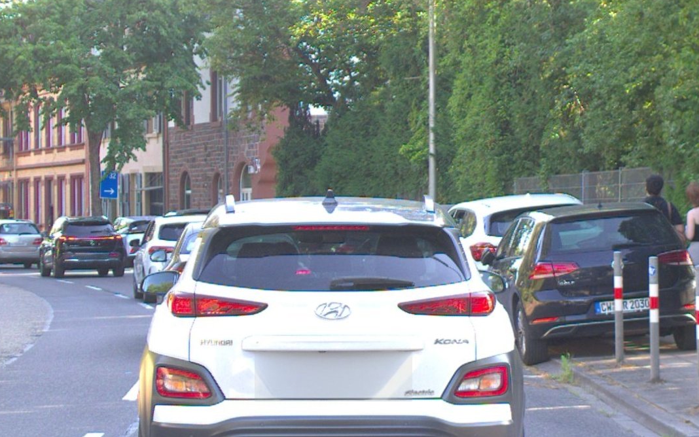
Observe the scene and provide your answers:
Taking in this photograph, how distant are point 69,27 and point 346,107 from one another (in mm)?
12965

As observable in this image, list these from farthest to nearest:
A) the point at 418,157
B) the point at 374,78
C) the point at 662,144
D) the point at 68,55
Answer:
the point at 68,55, the point at 374,78, the point at 418,157, the point at 662,144

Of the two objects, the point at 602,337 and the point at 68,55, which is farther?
the point at 68,55

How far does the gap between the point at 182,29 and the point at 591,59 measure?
125 feet

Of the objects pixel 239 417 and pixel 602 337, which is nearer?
pixel 239 417

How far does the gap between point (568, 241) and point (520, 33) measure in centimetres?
1973

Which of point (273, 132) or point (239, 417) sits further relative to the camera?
point (273, 132)

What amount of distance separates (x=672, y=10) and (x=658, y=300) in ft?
26.3

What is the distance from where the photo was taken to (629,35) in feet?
97.6

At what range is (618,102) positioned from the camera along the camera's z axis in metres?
34.3

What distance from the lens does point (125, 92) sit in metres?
71.3

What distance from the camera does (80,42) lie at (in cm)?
7054

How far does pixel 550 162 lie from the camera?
1542 inches

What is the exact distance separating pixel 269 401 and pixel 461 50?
123ft

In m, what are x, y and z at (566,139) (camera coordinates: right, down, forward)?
(3.45, -1.24, 35.66)

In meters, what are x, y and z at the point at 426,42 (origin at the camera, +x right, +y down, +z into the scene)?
(1.77, -4.01, 51.61)

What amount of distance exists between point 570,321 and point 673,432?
537 centimetres

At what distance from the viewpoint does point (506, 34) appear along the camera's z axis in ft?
134

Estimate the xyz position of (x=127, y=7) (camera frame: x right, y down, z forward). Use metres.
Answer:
(-7.16, -6.75, 72.19)

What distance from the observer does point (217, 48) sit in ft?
243

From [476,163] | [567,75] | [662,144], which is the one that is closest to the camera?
[662,144]

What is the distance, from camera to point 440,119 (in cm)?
4694

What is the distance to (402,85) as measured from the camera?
56.4 metres
